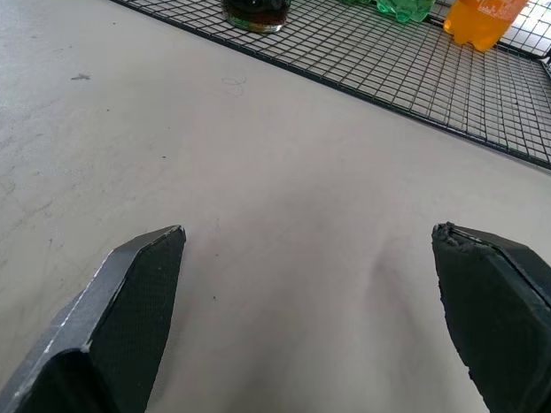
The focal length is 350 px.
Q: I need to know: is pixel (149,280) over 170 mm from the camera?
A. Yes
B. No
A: B
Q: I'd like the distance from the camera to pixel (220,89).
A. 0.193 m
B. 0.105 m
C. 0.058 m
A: A
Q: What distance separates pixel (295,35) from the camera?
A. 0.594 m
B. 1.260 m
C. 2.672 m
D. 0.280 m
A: D
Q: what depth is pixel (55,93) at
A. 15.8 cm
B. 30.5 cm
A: A
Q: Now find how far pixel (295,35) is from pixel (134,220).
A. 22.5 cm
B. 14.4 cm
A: A
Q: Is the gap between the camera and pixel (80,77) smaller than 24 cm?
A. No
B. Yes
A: B
